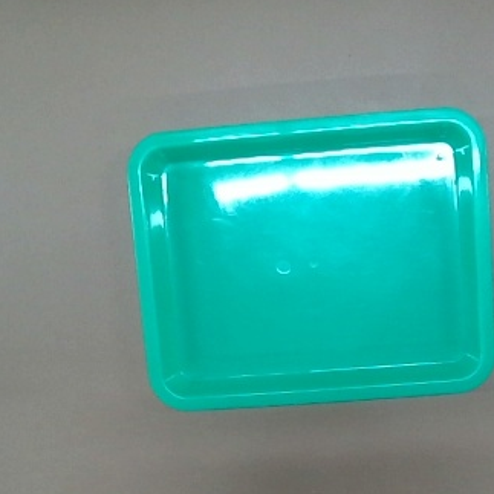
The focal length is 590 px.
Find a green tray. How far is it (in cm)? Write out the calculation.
Location: (314, 253)
Opposite edges: (139, 273), (489, 247)
Size in pixels = sqrt((489 - 139)^2 + (273 - 247)^2) = 351 px
Physical size: about 32.9 cm
Depth = focal length * physical size / size in pixels = 590 * 32.9 / 351 = 55.3 cm
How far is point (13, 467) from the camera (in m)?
0.614
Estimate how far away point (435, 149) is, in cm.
56.5
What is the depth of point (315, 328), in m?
0.588
